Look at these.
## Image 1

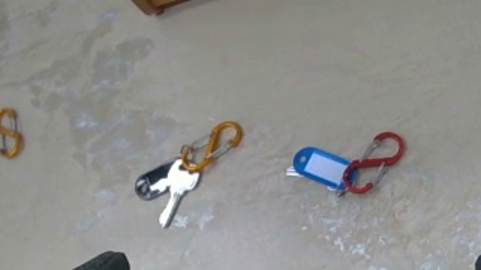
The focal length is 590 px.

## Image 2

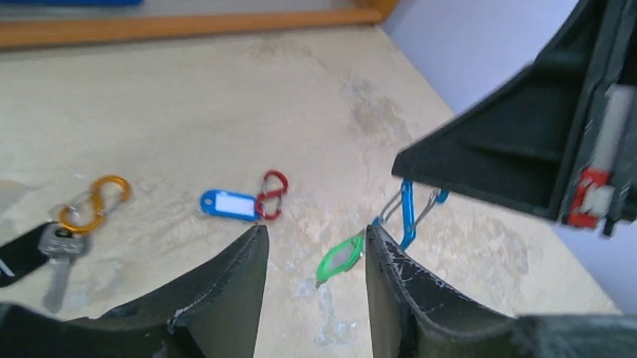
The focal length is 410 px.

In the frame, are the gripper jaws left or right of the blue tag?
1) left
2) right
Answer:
2
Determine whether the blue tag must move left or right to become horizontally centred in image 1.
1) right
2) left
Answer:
2
